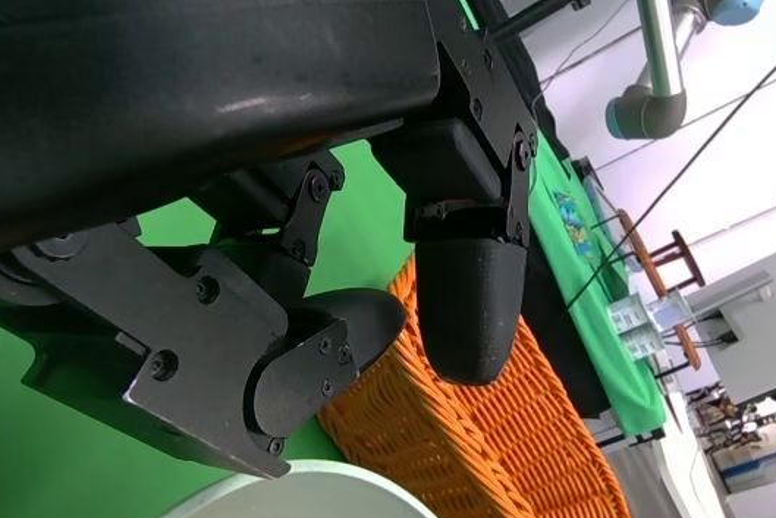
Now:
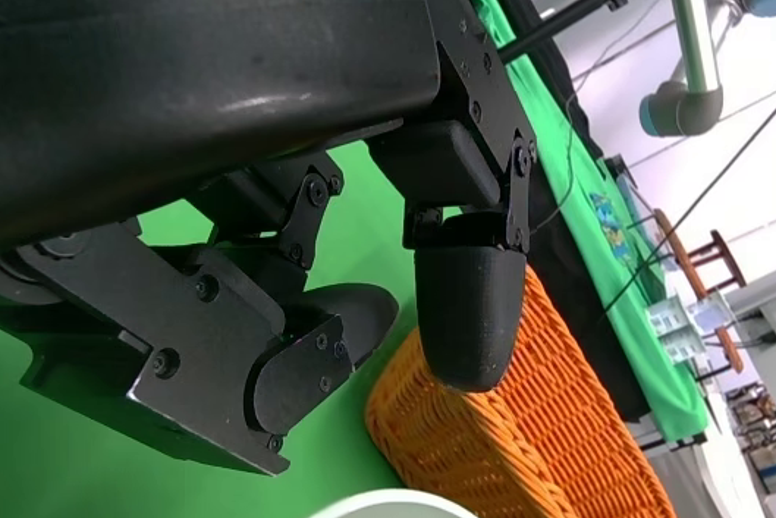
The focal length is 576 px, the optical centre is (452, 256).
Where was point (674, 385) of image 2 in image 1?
[633, 381]
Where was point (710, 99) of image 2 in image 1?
[674, 103]
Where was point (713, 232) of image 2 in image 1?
[674, 233]
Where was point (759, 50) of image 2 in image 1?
[722, 58]
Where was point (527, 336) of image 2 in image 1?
hidden
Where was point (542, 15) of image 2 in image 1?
[510, 14]
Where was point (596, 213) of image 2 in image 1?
[559, 211]
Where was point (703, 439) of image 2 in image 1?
[661, 435]
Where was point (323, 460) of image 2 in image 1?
hidden
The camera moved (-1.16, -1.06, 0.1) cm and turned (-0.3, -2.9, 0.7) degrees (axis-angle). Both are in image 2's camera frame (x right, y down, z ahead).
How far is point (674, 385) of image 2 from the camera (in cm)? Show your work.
Match in image 1: (633, 381)
Lens distortion: small
Without the rotation = (633, 381) rotated by (0.3, 2.9, -0.7) degrees = (667, 378)
Disparity in x = 667 − 674 = -7 px, too small to triangulate
Depth by eye ≈ 88.4 cm
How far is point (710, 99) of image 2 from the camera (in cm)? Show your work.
Match in image 1: (674, 103)
Lens distortion: small
Without the rotation = (674, 103) rotated by (0.3, 2.9, -0.7) degrees = (707, 94)
Disparity in y = 94 − 99 = -5 px, too small to triangulate
Depth by eye ≈ 129.3 cm
